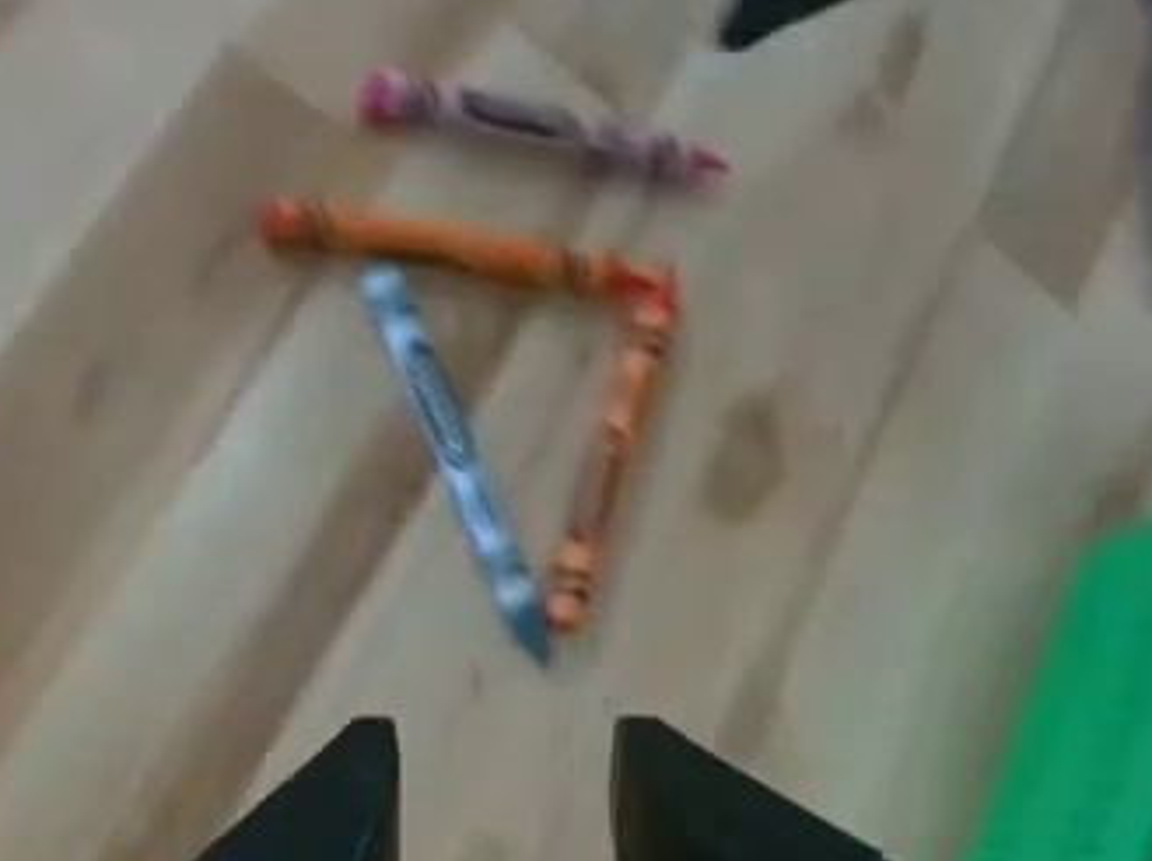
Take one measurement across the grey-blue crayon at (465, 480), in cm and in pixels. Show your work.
True span ≈ 9.3 cm
Edges: (376, 268), (542, 661)
Span in the image = √((542 − 376)² + (661 − 268)²) = 427 px
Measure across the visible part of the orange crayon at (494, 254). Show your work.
True span ≈ 9.5 cm
Edges: (260, 216), (658, 281)
Span in the image = √((658 − 260)² + (281 − 216)²) = 403 px
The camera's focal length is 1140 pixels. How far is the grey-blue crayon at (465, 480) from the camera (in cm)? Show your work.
Distance from the camera = focal length × true span / span in the image = 1140 × 9.3 / 427 = 24.8 cm
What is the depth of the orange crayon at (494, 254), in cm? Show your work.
Distance from the camera = focal length × true span / span in the image = 1140 × 9.5 / 403 = 26.9 cm
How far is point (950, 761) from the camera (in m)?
0.28
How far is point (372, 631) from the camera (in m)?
0.24
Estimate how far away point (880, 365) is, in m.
0.29
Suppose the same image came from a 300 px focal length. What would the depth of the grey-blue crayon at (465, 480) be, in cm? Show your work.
Distance from the camera = focal length × true span / span in the image = 300 × 9.3 / 427 = 6.5 cm
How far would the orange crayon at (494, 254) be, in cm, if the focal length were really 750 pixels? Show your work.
Distance from the camera = focal length × true span / span in the image = 750 × 9.5 / 403 = 17.7 cm
